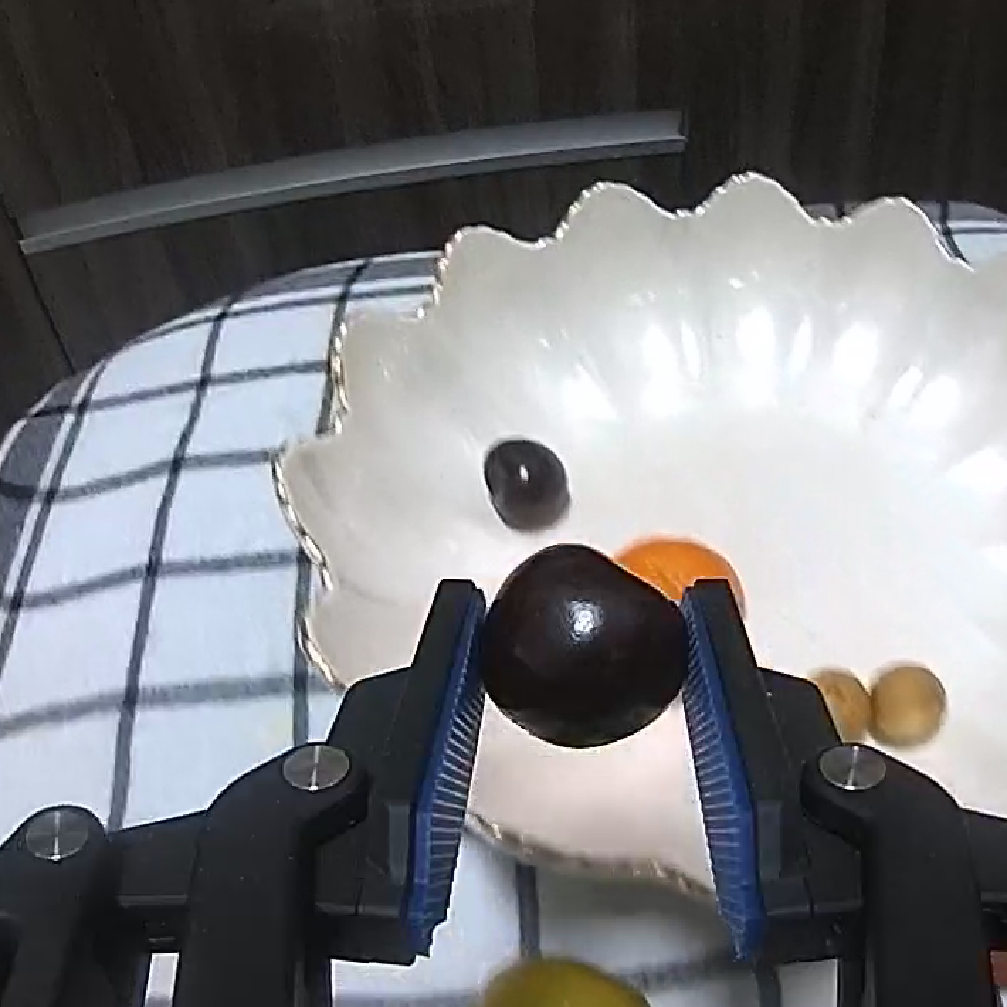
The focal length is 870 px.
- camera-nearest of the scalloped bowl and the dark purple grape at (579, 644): The dark purple grape.
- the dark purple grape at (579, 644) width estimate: 2.7 cm.
